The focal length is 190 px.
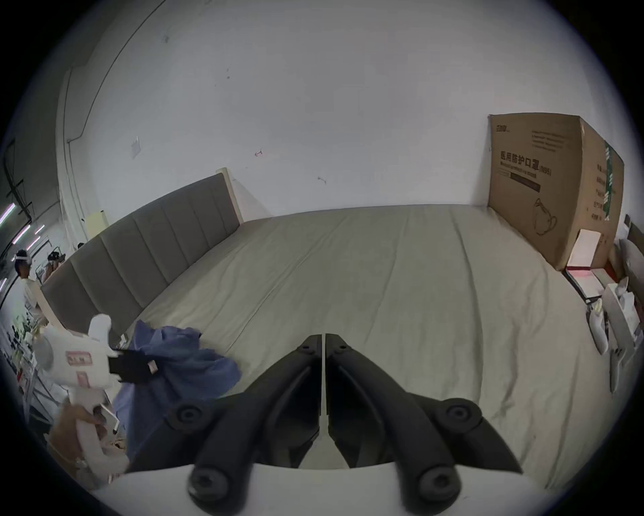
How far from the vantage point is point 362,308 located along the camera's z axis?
394mm

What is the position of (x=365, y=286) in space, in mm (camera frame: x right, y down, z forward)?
(105, 68, 450)

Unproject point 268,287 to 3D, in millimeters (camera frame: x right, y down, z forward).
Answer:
(-151, 82, 518)

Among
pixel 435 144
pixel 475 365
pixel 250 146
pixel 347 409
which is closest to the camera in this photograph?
pixel 347 409

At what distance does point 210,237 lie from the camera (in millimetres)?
906

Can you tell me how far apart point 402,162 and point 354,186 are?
0.912 ft

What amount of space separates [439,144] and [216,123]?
1.257 meters

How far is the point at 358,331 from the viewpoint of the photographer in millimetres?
346

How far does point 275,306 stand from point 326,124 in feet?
2.778

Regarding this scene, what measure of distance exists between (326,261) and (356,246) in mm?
119

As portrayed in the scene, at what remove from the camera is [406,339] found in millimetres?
305

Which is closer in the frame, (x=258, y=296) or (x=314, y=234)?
(x=258, y=296)

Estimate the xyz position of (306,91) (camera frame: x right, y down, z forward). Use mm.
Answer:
(-78, -814, 697)

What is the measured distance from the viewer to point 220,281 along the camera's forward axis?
0.599 meters

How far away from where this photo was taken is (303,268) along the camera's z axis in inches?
22.38

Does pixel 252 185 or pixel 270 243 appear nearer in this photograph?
pixel 270 243

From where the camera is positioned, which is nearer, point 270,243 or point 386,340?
point 386,340

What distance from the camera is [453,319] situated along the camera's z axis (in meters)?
0.308

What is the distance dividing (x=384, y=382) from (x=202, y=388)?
1.276ft

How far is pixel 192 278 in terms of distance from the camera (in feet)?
2.172

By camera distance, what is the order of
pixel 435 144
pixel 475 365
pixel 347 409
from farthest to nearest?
pixel 435 144
pixel 475 365
pixel 347 409

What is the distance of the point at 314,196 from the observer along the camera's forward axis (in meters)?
1.014

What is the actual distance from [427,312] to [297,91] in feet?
3.468
